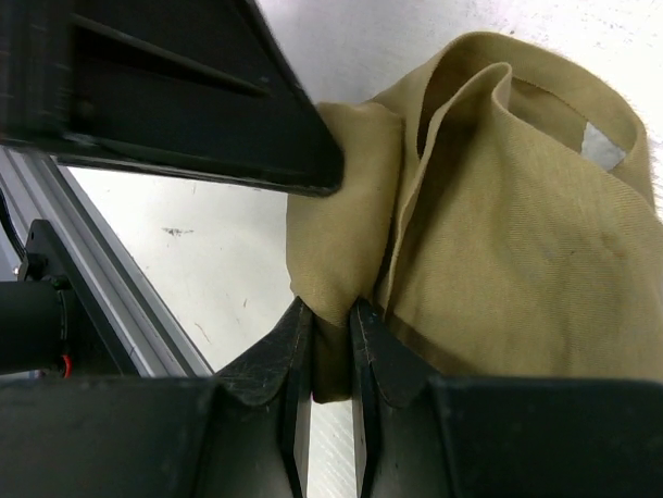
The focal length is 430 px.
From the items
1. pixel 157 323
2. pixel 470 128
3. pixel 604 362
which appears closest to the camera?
pixel 604 362

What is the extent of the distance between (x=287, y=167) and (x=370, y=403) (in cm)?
7.7

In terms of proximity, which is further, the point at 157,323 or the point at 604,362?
the point at 157,323

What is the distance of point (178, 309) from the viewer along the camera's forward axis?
23.5 centimetres

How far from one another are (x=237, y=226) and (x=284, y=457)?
157 millimetres

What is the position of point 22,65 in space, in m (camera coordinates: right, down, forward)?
(-0.054, -0.032, 0.075)

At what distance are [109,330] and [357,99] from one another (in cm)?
22.2

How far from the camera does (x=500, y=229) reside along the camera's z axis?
0.392 feet

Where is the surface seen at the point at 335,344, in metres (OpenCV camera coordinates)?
(0.001, 0.028, 0.127)

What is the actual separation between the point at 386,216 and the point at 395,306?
30 millimetres

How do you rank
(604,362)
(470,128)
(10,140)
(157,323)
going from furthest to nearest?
(157,323), (470,128), (604,362), (10,140)

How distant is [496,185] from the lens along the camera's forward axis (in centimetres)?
12.0

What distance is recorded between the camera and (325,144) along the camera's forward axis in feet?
0.424

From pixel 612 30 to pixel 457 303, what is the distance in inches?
3.39

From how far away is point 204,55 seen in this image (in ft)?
0.339

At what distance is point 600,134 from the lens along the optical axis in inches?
4.48

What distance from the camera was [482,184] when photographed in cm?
12.4

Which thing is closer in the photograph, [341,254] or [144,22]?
[144,22]

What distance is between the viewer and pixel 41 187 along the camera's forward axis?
1.252ft

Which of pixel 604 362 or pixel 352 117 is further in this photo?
pixel 352 117

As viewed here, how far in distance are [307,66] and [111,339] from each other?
20.9 cm

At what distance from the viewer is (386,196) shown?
0.132m

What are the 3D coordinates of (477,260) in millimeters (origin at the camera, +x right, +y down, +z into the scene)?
(43, 3, 124)
